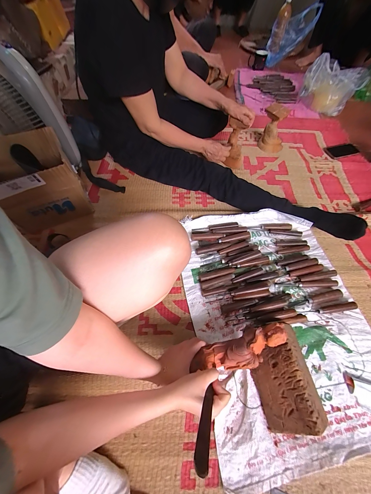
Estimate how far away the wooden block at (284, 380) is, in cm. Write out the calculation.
Edges: (283, 325), (323, 431)
Real size ≈ 26.0 cm
Size in pixels = √((323 - 283)² + (431 - 325)²) = 113 px
Focal length ≈ 200 px
Depth = focal length · real size / size in pixels = 200 · 26.0 / 113 = 46.0 cm
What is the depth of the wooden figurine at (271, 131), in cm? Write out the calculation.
Edges: (279, 103), (268, 153)
Real size ≈ 22.7 cm
Size in pixels = √((279 - 268)² + (153 - 103)²) = 51 px
Depth = focal length · real size / size in pixels = 200 · 22.7 / 51 = 89.0 cm
